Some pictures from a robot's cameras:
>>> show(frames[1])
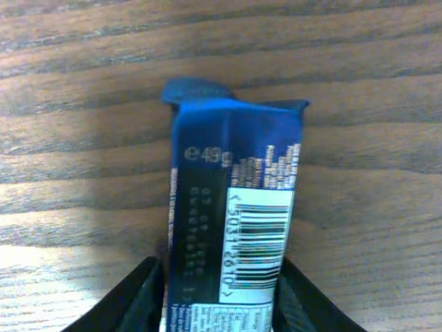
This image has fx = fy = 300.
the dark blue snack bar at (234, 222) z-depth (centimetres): 7.6
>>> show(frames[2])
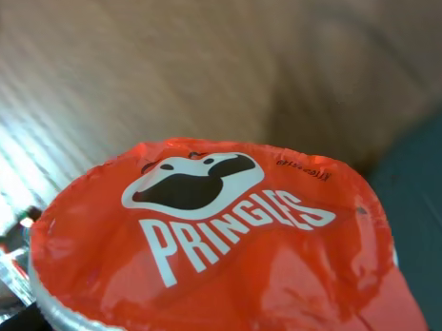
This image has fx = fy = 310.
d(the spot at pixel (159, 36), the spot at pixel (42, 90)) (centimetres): 8.5
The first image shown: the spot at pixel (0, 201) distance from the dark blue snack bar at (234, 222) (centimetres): 8.0
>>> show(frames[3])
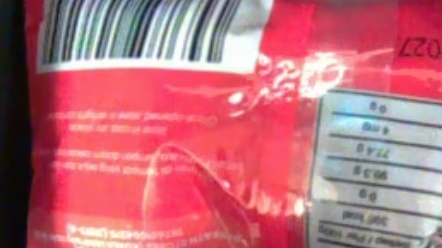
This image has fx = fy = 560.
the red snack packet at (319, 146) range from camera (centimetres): 8.5
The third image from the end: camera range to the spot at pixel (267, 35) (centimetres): 8.9
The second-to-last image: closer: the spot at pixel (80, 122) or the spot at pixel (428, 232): spot at pixel (80, 122)
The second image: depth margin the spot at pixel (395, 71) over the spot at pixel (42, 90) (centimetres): 3.3
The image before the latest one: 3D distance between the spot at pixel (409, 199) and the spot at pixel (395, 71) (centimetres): 9.9
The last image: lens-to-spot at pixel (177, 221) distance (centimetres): 9.0
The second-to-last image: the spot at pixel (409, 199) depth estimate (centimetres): 24.3
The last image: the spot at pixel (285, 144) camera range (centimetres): 8.7
